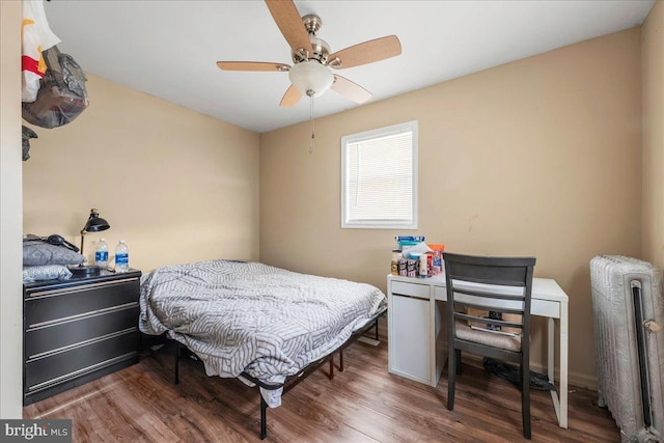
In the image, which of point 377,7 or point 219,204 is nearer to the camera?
point 377,7

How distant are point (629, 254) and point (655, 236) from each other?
32 cm

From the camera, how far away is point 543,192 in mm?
2102

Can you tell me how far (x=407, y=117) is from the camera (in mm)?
2752

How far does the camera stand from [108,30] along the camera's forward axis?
1870 mm

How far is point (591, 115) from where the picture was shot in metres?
1.94

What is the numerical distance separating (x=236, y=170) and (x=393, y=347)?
3.00 meters

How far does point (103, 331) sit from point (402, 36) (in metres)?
3.21

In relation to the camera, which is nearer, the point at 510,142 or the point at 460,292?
the point at 460,292

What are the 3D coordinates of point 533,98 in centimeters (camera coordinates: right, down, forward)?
(163, -100, 213)

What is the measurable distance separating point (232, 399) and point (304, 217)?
2.18m

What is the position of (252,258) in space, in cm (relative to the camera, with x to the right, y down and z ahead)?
(-120, 56, 398)

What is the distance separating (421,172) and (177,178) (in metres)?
2.75

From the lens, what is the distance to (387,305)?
238 centimetres

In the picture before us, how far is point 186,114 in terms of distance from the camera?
10.4ft

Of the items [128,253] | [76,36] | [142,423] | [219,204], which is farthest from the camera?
[219,204]

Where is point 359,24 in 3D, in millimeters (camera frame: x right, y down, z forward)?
(188, -1347, 1803)

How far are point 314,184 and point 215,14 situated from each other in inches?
78.7

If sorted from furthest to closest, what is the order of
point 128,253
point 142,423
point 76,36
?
point 128,253 → point 76,36 → point 142,423

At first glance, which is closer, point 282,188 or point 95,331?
point 95,331

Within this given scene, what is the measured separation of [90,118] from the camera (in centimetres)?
244

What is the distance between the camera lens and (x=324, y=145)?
335 centimetres

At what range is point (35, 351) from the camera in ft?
5.82
